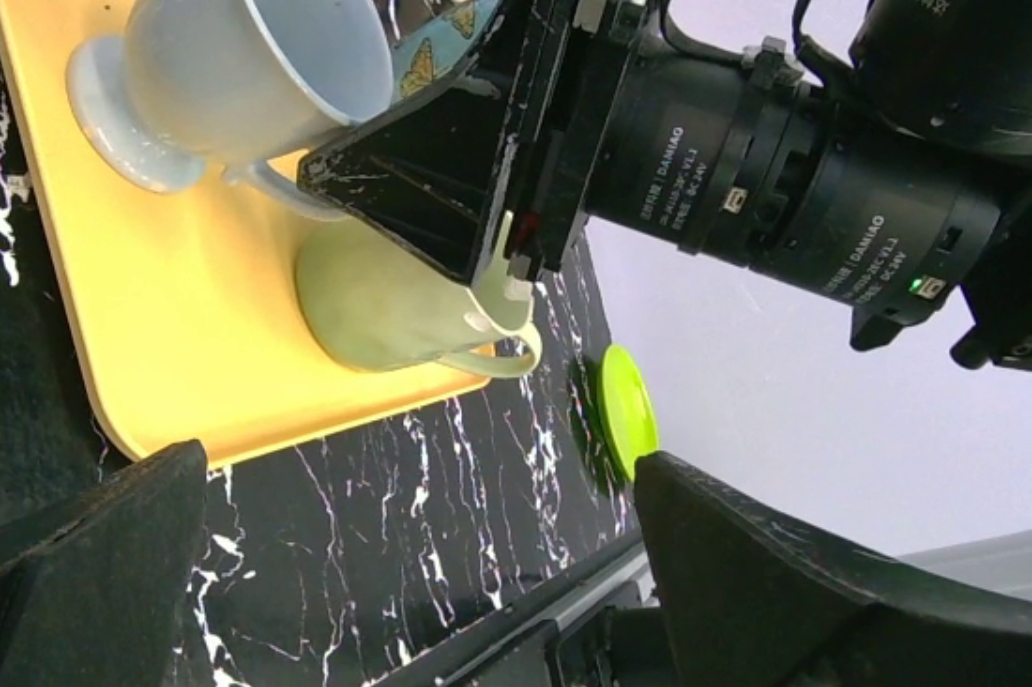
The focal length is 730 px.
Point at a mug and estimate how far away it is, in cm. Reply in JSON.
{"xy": [250, 57], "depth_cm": 22.3}
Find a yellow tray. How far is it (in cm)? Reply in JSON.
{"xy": [196, 348], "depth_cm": 29.1}
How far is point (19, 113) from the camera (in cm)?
23.9
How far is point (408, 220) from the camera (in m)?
0.249
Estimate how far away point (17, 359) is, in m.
0.230
